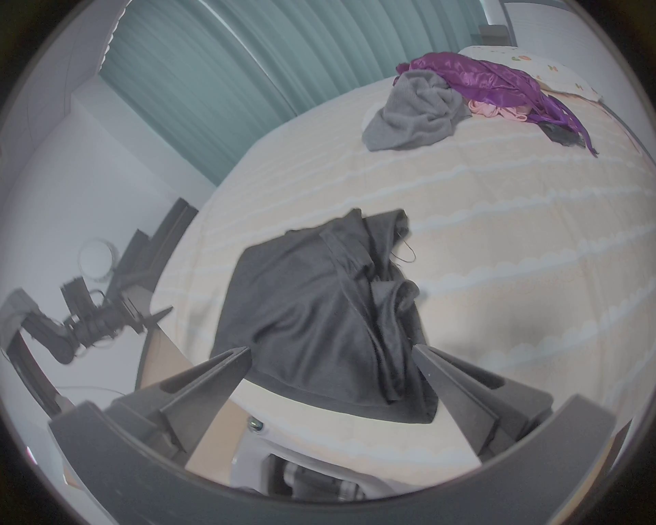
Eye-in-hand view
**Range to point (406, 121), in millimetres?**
Around 231 mm

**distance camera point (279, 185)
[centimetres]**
Around 43.9 cm

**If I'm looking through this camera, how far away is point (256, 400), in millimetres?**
Around 174 mm

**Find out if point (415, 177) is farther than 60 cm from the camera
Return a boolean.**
False

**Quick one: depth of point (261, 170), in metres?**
Around 0.612 m

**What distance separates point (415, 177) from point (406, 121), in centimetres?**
Around 11.1 cm

